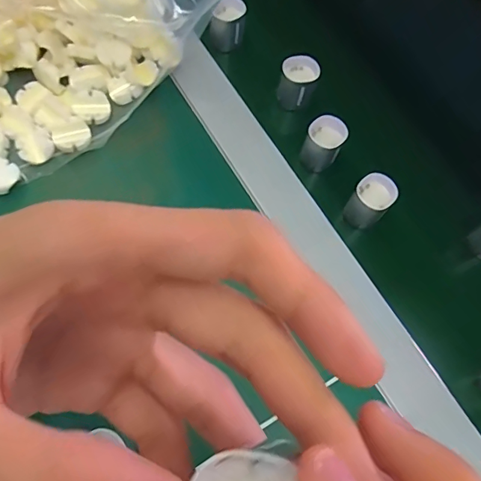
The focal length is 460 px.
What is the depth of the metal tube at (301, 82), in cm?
38.9
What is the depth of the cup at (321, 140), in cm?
36.5
